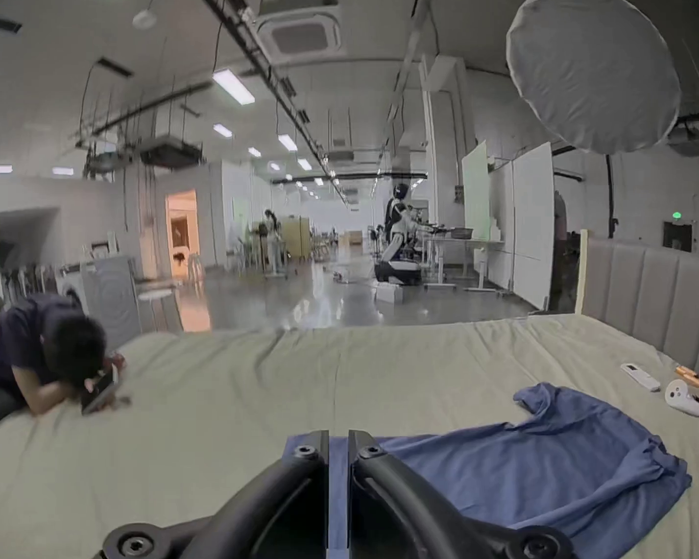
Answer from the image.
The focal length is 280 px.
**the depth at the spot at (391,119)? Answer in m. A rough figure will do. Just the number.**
6.7

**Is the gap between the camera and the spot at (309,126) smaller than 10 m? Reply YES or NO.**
YES

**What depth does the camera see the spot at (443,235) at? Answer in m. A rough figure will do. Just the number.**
4.2

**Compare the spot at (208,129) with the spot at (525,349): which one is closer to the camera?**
spot at (525,349)

